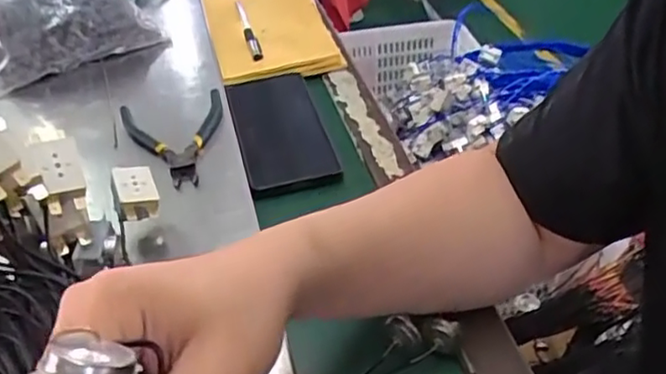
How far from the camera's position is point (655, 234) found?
1.081ft

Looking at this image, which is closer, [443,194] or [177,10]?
[443,194]

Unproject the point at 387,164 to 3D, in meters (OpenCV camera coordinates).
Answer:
(0.047, -0.019, 0.547)

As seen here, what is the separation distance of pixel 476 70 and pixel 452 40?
62.5 cm

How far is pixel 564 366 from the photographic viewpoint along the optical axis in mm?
1008

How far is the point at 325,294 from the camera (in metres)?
0.318

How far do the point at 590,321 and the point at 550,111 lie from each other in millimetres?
772

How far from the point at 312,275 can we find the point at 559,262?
194 millimetres

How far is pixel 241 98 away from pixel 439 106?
620mm

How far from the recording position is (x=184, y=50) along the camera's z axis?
2.268 ft

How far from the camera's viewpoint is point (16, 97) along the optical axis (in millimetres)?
628

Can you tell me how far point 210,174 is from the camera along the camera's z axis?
51.7 centimetres

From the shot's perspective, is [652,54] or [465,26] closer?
[652,54]

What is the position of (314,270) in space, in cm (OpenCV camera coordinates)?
(-0.9, 4.0, 30.6)

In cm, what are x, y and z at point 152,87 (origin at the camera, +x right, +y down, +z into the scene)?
(-20.5, -11.3, 71.8)

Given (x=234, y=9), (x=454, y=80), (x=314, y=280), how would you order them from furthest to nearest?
1. (x=454, y=80)
2. (x=234, y=9)
3. (x=314, y=280)

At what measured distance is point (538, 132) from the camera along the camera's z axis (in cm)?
38.4

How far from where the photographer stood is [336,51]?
67.6 centimetres

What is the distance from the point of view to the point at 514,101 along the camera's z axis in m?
1.184

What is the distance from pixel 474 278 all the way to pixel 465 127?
77.4 centimetres

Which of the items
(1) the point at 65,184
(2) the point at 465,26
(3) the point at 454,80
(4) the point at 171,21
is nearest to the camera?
(1) the point at 65,184

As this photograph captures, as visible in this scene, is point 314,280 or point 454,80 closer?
point 314,280

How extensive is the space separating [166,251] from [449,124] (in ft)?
2.504
